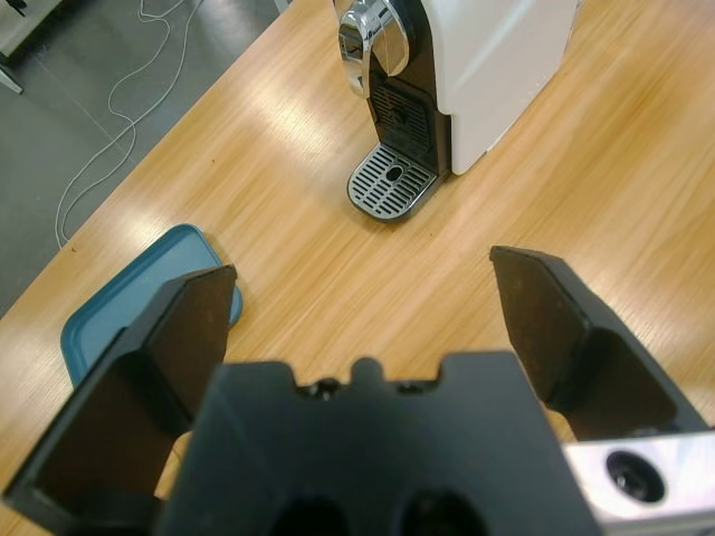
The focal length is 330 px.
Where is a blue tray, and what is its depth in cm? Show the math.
Location: (182, 251)
Edges: (63, 355), (205, 239)
Size in the image = sqrt((205 - 63)**2 + (355 - 239)**2) = 183 px
Actual size ~ 23.8 cm
Depth = focal length * actual size / size in the image = 330 * 23.8 / 183 = 42.9 cm
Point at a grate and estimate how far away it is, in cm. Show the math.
Location: (385, 187)
Edges: (371, 214), (407, 157)
Size in the image = sqrt((407 - 371)**2 + (214 - 157)**2) = 67 px
Actual size ~ 7.3 cm
Depth = focal length * actual size / size in the image = 330 * 7.3 / 67 = 36.0 cm
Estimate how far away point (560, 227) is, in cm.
32.4
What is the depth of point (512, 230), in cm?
33.5
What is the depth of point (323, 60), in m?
0.468
